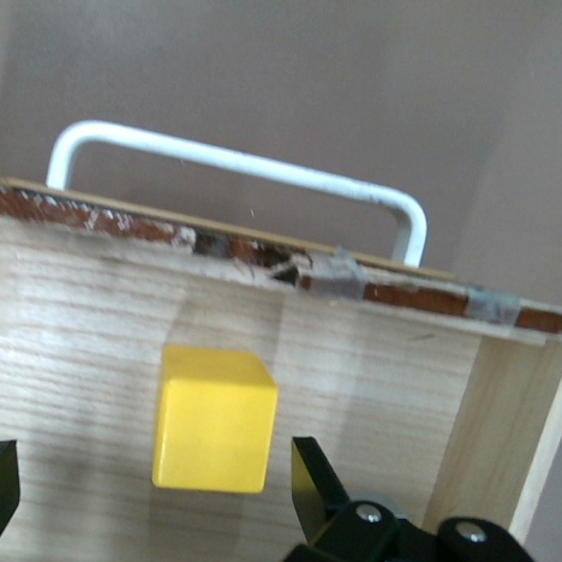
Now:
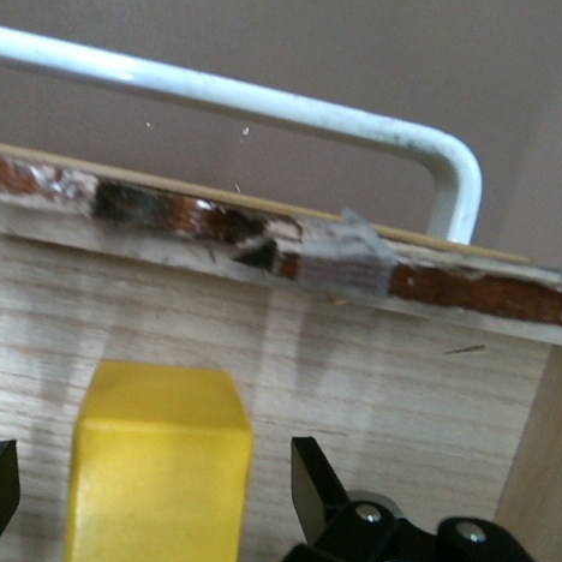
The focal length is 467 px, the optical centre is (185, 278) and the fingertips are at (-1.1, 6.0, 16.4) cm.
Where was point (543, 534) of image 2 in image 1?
[474, 465]
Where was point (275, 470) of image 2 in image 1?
[285, 424]
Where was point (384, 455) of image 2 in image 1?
[364, 414]
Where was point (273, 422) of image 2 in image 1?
[285, 389]
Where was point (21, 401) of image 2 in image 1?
[105, 374]
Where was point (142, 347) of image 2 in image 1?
[193, 335]
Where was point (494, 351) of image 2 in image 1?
[441, 338]
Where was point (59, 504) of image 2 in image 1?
[130, 449]
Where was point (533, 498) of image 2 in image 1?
[468, 442]
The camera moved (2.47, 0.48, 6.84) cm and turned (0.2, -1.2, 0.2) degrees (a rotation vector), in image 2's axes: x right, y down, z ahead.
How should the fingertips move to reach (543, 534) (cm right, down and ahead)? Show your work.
Same point in image 1: (474, 465)
Lens distortion: small
Without the rotation = (474, 465) rotated by (-0.2, 1.2, -0.2) degrees = (489, 468)
Parallax in y = 468 − 534 = -66 px
Pixels from centre = 468 − 278 = 190 px
Depth = (focal length × move down − pixels from centre × move ahead) ÷ parallax = (467 × 0.48 − 190 × 6.84) ÷ (-66) = (224.16 − 1299.6) ÷ (-66) = -1075.44 ÷ (-66) = 16.3 cm
Right of the camera ≈ 12.6 cm
Down from the camera ≈ 9.0 cm
Offset = (right, down, depth) − fingertips = (12.6, 9.0, 16.3) − (-1.1, 6.0, 16.4) = (13.7, 3.0, -0.1) cm
Is that point where the fingertips would close? no
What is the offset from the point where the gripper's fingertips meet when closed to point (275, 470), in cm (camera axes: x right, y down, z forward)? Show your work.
Same point in image 1: (285, 424)
Lens distortion: small
Without the rotation = (285, 424) rotated by (-0.2, 1.2, -0.2) degrees = (296, 426)
Parallax in y = 426 − 470 = -44 px
Pixels from centre = 426 − 278 = 148 px
Depth = (focal length × move down − pixels from centre × move ahead) ÷ parallax = (467 × 0.48 − 148 × 6.84) ÷ (-44) = (224.16 − 1012.32) ÷ (-44) = -788.16 ÷ (-44) = 17.9 cm
Right of the camera = (x − centre x) × depth ÷ focal length = (275 − 185) × 17.9 ÷ 467 = 3.4 cm
Down from the camera = (y − centre y) × depth ÷ focal length = (470 − 278) × 17.9 ÷ 467 = 7.4 cm
Offset = (right, down, depth) − fingertips = (3.4, 7.4, 17.9) − (-1.1, 6.0, 16.4) = (4.5, 1.4, 1.5) cm
Is that point where the fingertips would close? maybe
